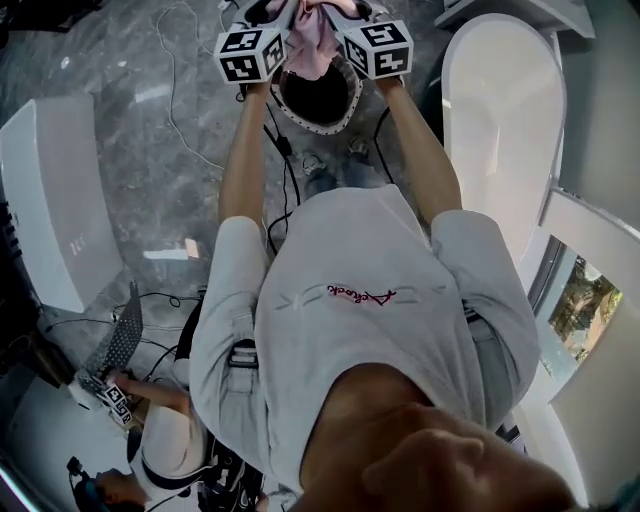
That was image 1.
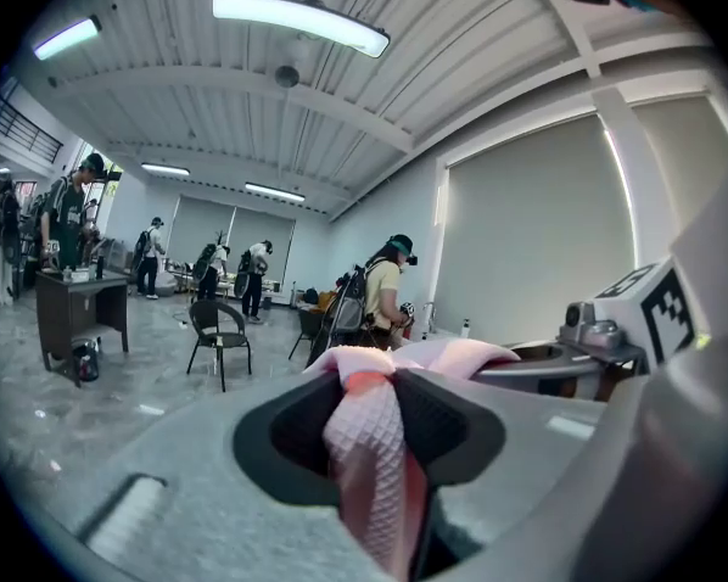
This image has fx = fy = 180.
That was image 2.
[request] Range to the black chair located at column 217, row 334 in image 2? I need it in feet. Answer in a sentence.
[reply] That's 4.5 feet.
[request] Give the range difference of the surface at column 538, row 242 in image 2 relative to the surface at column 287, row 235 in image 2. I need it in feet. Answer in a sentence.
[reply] Depth difference is -11.3 feet.
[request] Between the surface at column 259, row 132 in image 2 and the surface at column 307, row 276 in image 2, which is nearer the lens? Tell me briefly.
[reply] Should be the surface at column 259, row 132 in image 2.
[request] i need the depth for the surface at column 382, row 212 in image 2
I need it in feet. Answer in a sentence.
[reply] It's about 8.6 feet away.
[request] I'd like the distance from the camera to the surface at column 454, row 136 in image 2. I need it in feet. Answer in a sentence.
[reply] It's 4.6 feet away.
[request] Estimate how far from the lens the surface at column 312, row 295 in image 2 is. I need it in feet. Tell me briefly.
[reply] Depth: 13.9 feet.
